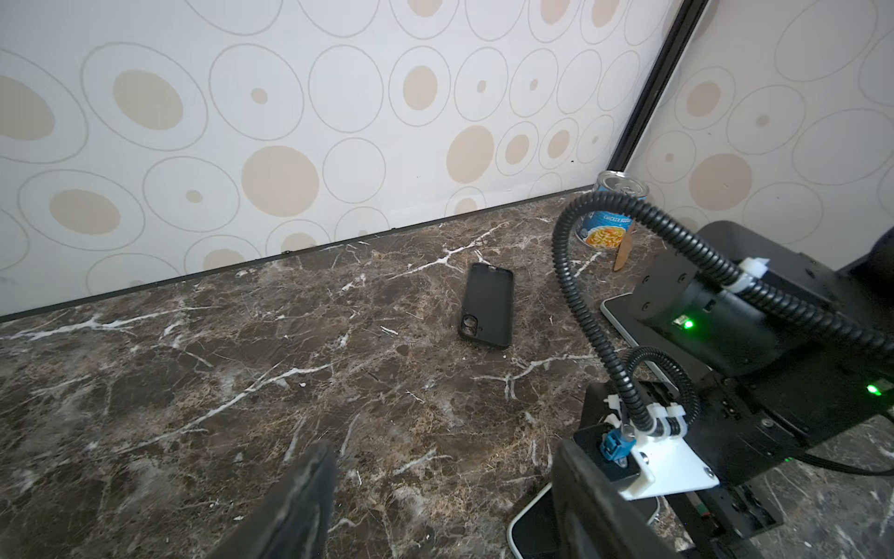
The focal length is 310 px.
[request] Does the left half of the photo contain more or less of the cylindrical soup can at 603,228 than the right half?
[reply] Less
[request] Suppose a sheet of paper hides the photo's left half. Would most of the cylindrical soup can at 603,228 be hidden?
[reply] No
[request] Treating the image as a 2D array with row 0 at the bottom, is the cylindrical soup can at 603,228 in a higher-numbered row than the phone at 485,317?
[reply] Yes
